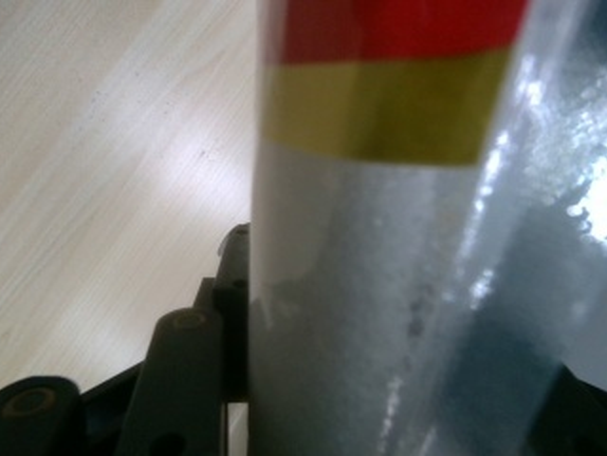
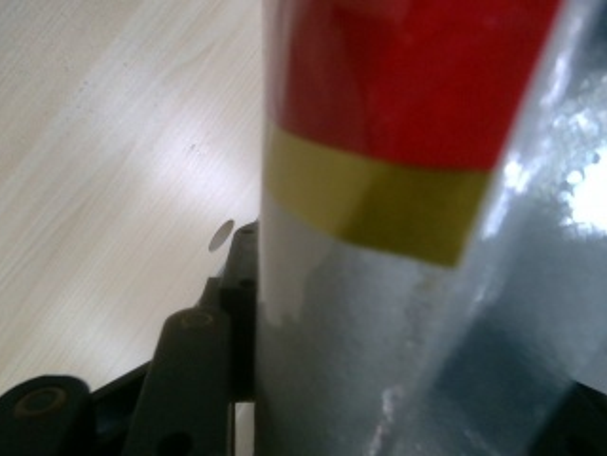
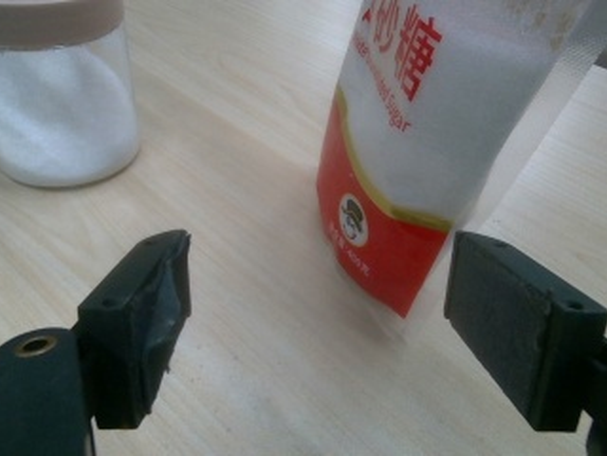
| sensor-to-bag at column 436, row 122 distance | 0.13 m |
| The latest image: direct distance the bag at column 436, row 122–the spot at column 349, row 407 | 0.11 m |
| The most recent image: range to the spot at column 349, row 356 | 0.17 m |
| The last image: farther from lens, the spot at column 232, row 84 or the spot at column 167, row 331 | The spot at column 232, row 84 |
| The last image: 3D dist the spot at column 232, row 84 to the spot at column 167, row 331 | 0.27 m |
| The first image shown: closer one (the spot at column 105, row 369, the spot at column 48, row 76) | The spot at column 48, row 76 |
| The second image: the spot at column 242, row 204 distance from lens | 0.52 m |
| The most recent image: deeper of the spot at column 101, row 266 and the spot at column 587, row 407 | The spot at column 101, row 266 |
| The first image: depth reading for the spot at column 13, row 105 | 0.17 m |
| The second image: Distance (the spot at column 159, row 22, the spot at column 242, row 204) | 0.31 m |
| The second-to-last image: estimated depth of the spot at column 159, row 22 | 0.23 m |
